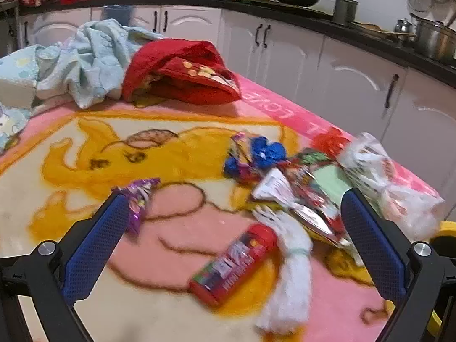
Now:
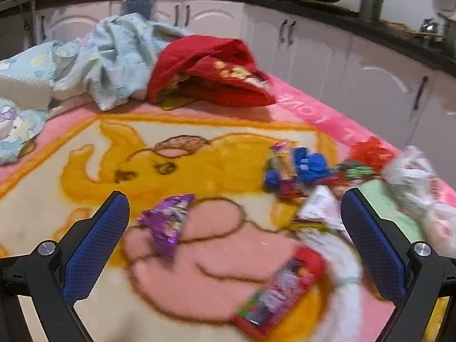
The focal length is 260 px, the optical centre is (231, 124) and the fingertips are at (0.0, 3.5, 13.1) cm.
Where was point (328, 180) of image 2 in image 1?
[282, 164]
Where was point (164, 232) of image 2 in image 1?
[130, 209]
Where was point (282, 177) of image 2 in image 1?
[240, 163]
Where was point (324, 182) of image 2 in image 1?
[277, 166]
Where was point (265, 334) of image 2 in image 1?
[218, 300]
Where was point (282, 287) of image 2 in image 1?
[234, 256]
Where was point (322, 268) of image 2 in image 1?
[274, 242]
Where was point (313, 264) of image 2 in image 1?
[266, 238]
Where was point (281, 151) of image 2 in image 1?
[240, 140]
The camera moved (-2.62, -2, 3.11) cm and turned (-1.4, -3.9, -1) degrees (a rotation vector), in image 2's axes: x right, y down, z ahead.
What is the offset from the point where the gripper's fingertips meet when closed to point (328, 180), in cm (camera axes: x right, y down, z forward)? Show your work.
Same point in image 1: (282, 164)
Lens distortion: too large to triangulate
Depth by eye: about 26.2 cm
Right of the camera: about 10.5 cm
Down from the camera: about 6.0 cm
Offset = (right, down, depth) - fingertips = (10.5, 6.0, 26.2) - (0.0, 3.5, 13.1) = (10.5, 2.5, 13.1) cm
Is that point where the fingertips would close? no
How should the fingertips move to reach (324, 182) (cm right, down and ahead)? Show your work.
Same point in image 1: (277, 166)
Lens distortion: too large to triangulate
Depth by eye: about 26.3 cm
Right of the camera: about 10.0 cm
Down from the camera: about 6.2 cm
Offset = (right, down, depth) - fingertips = (10.0, 6.2, 26.3) - (0.0, 3.5, 13.1) = (10.0, 2.7, 13.2) cm
Is that point where the fingertips would close? no
